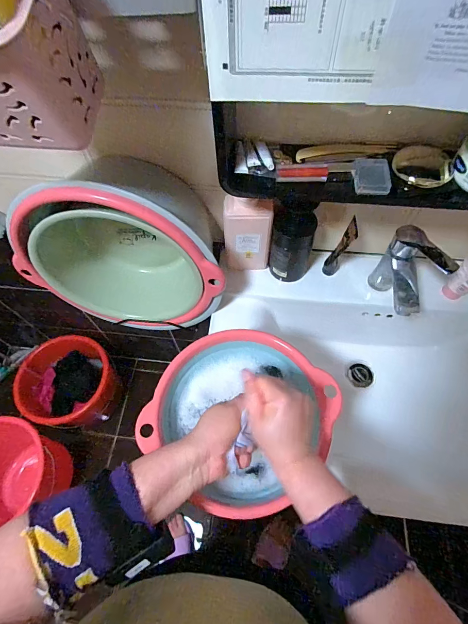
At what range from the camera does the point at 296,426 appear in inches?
14.60

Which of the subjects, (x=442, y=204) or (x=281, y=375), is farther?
(x=281, y=375)

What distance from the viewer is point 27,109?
11.11 inches

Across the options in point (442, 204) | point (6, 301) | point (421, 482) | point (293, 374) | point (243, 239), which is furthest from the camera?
point (6, 301)

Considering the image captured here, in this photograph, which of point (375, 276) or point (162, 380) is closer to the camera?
point (162, 380)

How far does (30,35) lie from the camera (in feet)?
0.769

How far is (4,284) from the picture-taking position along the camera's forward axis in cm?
117.6

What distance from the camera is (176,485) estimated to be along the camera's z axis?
33.5 cm

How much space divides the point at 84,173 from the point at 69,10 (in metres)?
0.331

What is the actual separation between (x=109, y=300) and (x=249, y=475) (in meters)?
0.479

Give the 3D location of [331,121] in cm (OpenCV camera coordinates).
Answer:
(15.7, -30.6, 52.0)

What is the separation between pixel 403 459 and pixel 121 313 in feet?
2.372

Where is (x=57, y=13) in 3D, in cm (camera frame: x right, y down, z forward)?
(-14.3, -24.1, 26.2)

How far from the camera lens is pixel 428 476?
69.5cm

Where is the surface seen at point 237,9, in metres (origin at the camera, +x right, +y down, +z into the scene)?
(0.003, -0.251, 0.268)

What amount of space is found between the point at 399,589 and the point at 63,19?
22.29 inches

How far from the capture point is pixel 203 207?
0.655 metres

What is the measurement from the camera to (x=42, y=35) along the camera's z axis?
0.247 meters

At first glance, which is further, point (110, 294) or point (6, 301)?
point (6, 301)

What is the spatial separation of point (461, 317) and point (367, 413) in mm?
297

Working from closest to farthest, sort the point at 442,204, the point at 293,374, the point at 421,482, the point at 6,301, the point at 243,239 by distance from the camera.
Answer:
the point at 442,204 < the point at 293,374 < the point at 243,239 < the point at 421,482 < the point at 6,301

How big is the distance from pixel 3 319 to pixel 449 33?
1765 mm

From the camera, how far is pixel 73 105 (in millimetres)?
296
